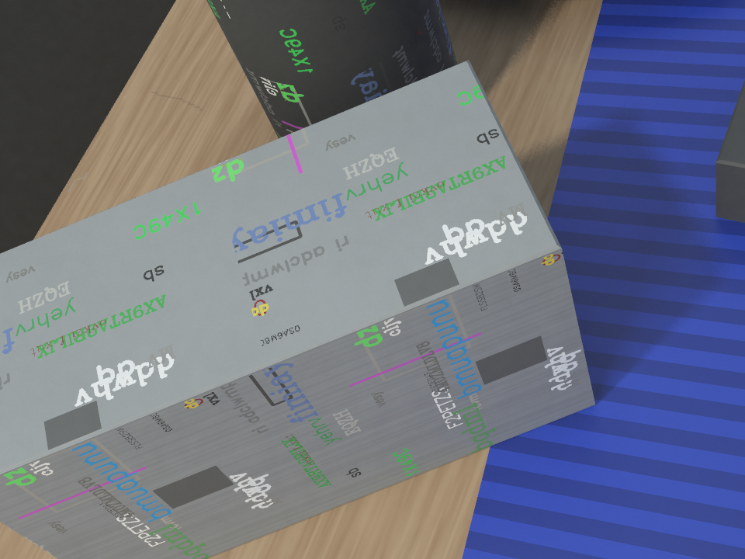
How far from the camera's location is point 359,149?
0.301 m

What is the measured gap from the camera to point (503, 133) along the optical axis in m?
0.292

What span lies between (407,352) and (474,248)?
0.107 feet

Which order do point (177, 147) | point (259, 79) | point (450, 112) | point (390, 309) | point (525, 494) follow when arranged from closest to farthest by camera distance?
point (390, 309) < point (450, 112) < point (525, 494) < point (259, 79) < point (177, 147)

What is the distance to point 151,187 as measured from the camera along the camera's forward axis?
1.427 ft

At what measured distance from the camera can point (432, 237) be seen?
281mm

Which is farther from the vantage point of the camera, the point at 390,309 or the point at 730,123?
the point at 730,123

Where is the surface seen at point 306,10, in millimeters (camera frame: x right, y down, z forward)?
(-19, -78, 335)

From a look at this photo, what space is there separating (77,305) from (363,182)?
80mm

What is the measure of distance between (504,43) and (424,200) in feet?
0.523

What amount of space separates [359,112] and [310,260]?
4.6cm

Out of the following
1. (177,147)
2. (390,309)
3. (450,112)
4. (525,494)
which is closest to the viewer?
(390,309)

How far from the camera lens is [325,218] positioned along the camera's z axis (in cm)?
29.3

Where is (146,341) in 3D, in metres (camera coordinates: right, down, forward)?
(-0.056, 0.015, 0.287)

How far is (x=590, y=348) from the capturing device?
1.167 ft

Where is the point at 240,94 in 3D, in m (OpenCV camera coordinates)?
(-0.051, -0.072, 0.448)

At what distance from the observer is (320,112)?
1.230 feet

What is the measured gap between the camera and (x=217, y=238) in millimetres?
298

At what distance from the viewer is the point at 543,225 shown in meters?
0.275

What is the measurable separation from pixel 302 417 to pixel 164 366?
0.040 meters

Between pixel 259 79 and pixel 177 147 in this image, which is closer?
pixel 259 79

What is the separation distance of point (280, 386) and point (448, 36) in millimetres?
163
